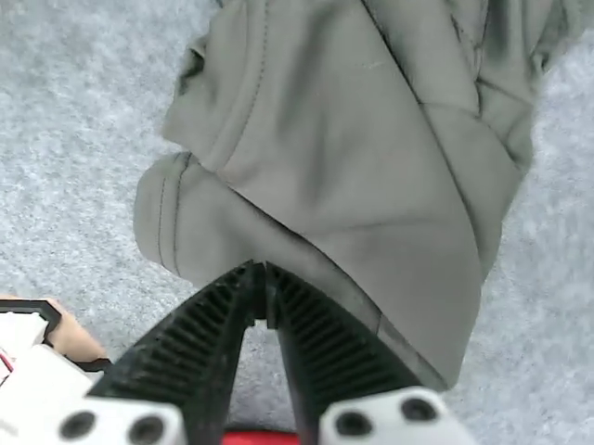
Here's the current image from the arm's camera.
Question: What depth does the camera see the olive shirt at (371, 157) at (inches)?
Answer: 6.6 in

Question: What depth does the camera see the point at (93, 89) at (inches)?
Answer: 7.3 in

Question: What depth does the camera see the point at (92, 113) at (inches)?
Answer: 7.5 in

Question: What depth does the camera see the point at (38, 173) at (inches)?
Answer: 8.2 in

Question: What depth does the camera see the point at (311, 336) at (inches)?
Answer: 4.0 in

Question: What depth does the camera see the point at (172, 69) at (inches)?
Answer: 7.1 in

